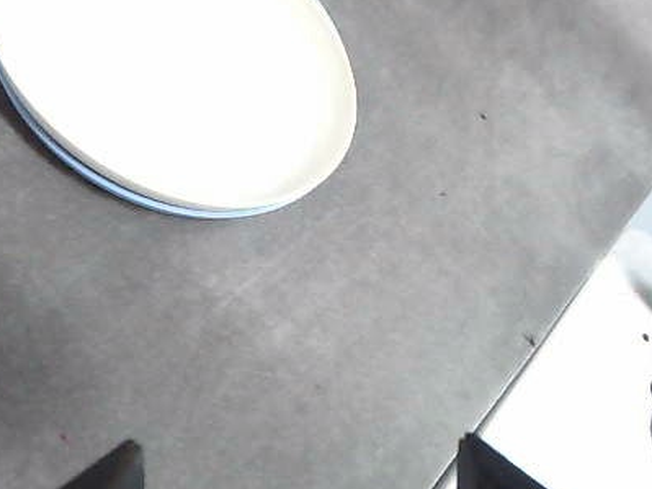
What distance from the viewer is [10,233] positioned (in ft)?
1.122

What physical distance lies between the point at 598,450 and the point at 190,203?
0.286m

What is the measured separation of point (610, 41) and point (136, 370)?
49.4cm

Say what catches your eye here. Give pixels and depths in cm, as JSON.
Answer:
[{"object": "blue plate", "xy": [38, 131], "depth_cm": 35.6}]

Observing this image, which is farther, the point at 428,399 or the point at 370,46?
the point at 370,46

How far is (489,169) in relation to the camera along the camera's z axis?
0.509 meters

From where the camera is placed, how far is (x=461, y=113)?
52.0 cm

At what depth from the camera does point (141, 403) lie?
1.108 ft

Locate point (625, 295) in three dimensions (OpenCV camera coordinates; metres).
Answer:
(0.206, 0.035, 0.519)

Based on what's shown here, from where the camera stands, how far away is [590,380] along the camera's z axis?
47.2 cm

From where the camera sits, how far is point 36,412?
0.315 metres

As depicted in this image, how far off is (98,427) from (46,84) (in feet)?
0.564

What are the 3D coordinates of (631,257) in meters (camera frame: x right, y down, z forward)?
(0.218, 0.010, 0.539)

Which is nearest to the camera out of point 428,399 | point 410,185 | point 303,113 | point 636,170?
point 428,399

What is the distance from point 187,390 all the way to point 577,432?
0.244 metres

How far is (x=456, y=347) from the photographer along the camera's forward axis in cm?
43.4

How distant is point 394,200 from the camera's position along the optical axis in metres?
0.461

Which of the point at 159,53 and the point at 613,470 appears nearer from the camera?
the point at 159,53
